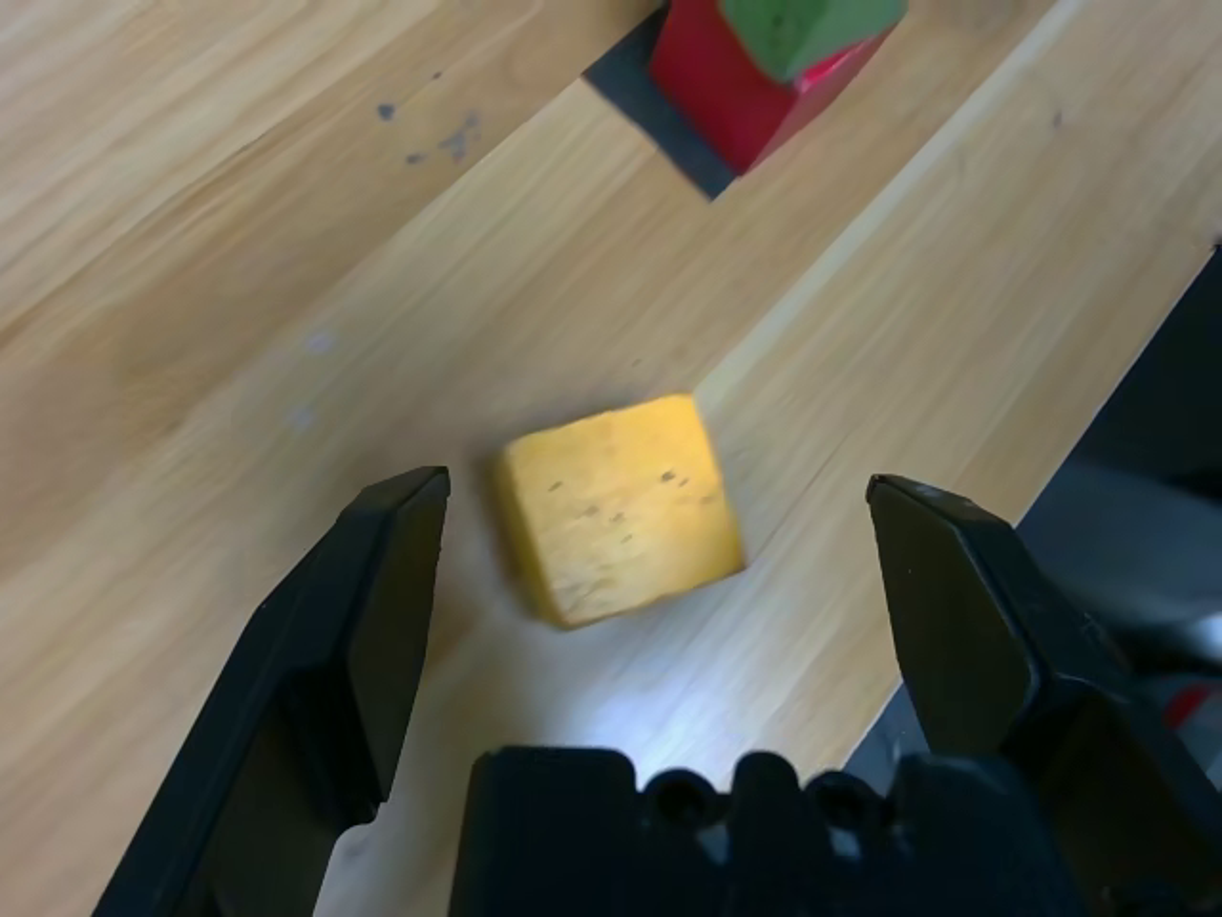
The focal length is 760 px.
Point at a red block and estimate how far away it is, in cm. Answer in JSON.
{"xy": [745, 113], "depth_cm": 19.2}
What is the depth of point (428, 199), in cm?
18.9
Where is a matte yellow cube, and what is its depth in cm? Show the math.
Pixel: (617, 507)
Opposite edges: (587, 420), (648, 603)
Size in pixels = √((648 - 587)² + (603 - 420)²) = 193 px
True size ≈ 3.8 cm
Distance = focal length · true size / size in pixels = 760 · 3.8 / 193 = 15.0 cm
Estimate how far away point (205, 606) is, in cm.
16.6
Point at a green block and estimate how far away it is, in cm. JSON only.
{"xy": [787, 37], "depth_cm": 16.7}
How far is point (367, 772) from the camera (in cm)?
8.4
